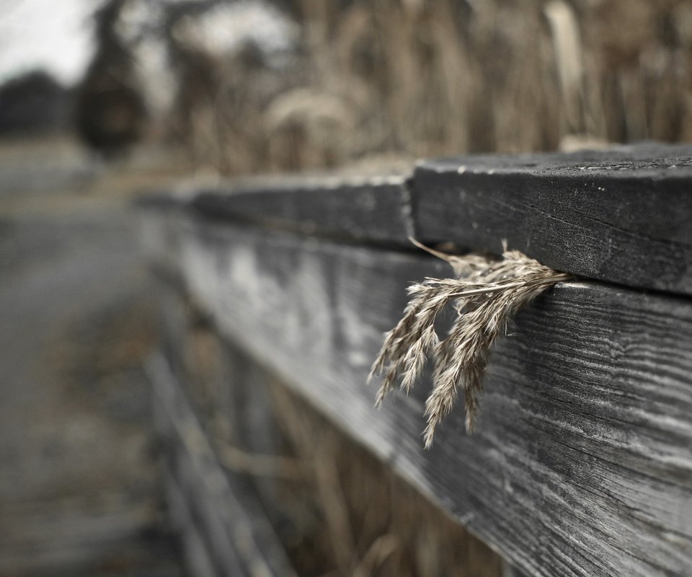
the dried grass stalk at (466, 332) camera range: 462 mm.
